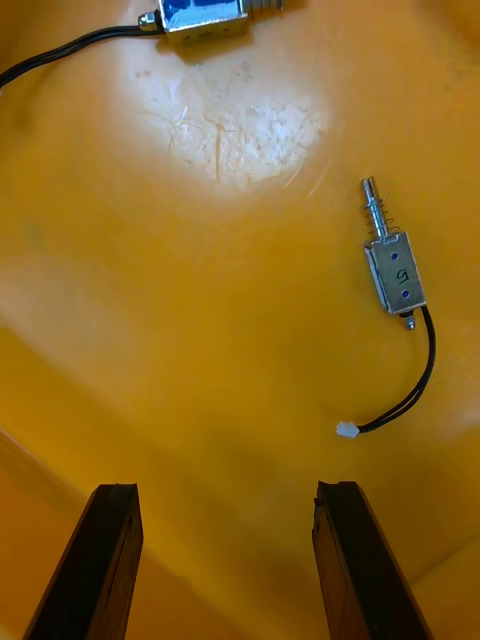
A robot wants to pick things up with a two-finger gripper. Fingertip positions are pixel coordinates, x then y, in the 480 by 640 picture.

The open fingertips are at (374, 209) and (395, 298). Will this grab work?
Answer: No

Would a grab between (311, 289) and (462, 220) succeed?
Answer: Yes

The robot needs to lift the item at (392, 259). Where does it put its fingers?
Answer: [[340, 270], [431, 238]]

